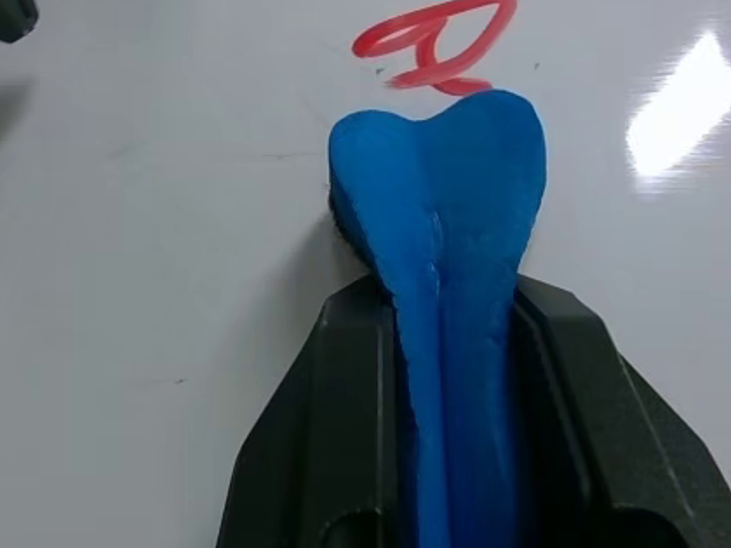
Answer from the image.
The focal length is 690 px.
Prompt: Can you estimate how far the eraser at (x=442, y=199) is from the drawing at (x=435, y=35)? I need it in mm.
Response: 49

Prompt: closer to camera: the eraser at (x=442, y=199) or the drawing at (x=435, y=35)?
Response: eraser

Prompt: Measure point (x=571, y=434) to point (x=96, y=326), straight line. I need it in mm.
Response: 79

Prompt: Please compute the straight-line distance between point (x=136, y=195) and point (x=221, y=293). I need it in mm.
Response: 25

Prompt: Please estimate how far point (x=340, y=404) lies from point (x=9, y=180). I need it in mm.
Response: 90

